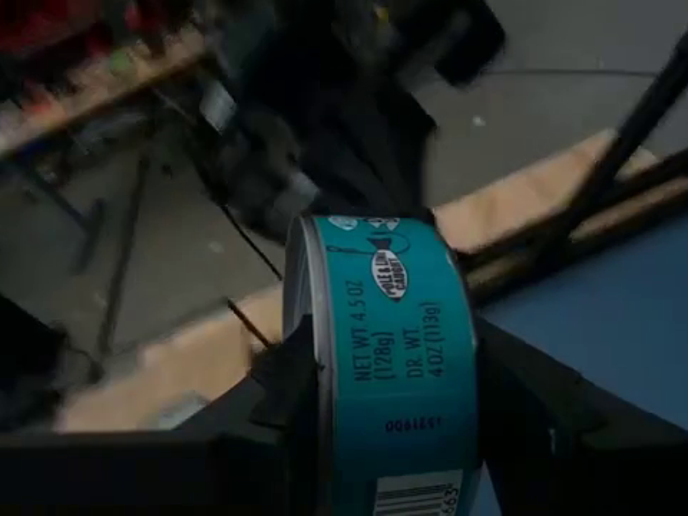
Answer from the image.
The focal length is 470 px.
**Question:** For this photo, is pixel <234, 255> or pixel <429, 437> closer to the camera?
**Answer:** Pixel <429, 437> sits closer.

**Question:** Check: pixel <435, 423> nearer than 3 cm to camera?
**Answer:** no

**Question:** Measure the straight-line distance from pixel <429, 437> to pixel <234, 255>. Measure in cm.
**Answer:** roughly 225.6 cm

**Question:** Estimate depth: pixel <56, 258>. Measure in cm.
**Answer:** Somewhere near 295.7 cm.

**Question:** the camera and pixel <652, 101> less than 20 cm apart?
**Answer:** no

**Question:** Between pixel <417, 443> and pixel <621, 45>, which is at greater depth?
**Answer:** pixel <621, 45>

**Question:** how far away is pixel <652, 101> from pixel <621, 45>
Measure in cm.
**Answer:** It's about 235.0 cm.

